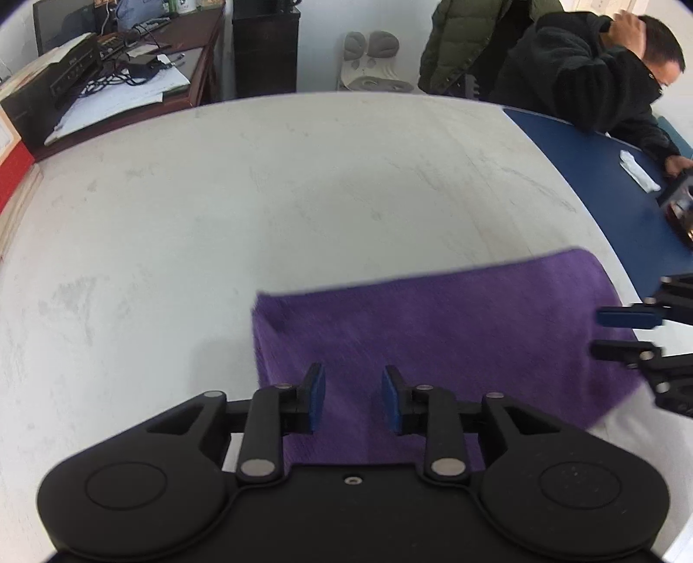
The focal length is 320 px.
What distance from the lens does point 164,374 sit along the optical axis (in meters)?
0.181

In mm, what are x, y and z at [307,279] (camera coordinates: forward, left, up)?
(231, 36, 11)

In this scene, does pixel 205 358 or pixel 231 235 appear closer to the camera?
pixel 205 358

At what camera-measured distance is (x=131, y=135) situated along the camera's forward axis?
0.302m

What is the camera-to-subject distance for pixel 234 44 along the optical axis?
3.426 feet

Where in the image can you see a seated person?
[598,74]

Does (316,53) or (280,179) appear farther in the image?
(316,53)

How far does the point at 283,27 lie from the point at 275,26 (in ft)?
0.129

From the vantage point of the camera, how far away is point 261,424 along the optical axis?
0.250 ft

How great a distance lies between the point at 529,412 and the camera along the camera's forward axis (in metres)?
0.080

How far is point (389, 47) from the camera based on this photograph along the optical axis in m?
1.426

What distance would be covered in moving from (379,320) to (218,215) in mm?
161

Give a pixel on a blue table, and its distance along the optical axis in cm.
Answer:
(607, 173), 41.1 cm

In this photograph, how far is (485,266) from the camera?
0.259 meters

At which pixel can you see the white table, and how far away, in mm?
(260, 195), 268 mm

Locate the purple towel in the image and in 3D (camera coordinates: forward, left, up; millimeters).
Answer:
(433,342), at (214, -52, -33)

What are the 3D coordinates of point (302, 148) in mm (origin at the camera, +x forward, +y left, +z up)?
(308, 58, 152)

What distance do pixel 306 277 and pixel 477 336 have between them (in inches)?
5.17

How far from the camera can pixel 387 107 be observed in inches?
14.91

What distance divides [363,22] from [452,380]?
1883 millimetres

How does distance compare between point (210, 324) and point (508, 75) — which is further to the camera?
point (508, 75)
